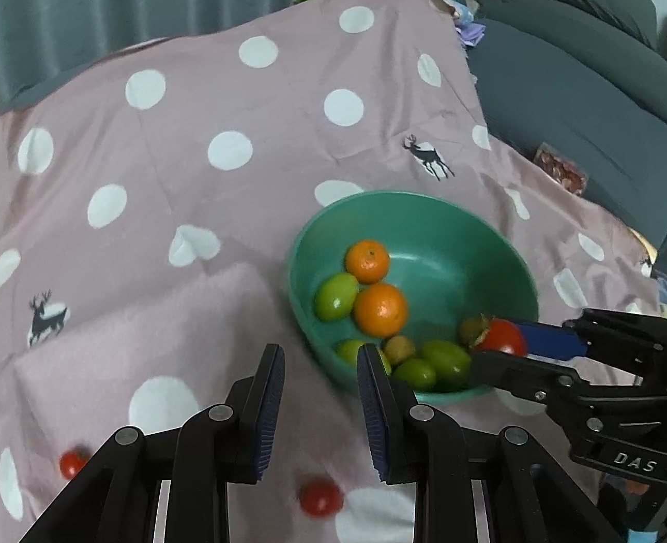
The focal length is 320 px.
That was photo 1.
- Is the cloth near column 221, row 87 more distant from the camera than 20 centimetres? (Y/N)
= Y
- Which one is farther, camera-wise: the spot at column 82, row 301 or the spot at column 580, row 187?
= spot at column 580, row 187
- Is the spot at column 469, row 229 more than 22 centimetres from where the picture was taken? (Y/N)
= Y
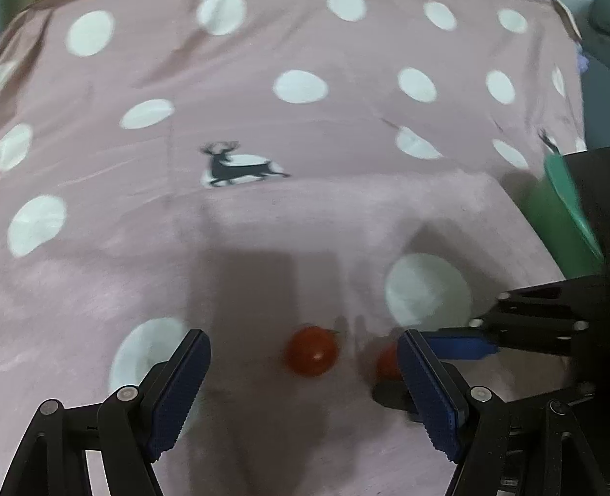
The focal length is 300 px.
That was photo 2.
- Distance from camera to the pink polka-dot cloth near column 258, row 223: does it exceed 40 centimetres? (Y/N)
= N
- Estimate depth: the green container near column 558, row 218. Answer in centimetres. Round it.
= 19
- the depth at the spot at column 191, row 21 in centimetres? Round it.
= 29
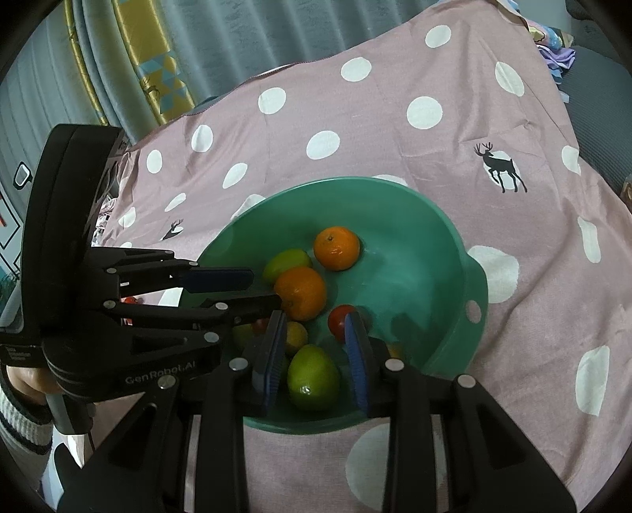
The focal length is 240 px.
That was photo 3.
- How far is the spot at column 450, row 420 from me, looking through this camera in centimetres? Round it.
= 5
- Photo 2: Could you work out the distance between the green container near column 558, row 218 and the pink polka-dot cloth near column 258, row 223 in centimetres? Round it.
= 25
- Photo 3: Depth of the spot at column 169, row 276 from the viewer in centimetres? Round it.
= 14
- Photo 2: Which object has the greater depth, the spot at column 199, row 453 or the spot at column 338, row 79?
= spot at column 338, row 79
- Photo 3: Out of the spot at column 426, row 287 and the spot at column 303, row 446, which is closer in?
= spot at column 303, row 446
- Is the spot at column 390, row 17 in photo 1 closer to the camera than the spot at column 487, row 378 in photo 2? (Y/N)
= N
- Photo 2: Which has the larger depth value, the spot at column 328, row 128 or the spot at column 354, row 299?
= spot at column 328, row 128
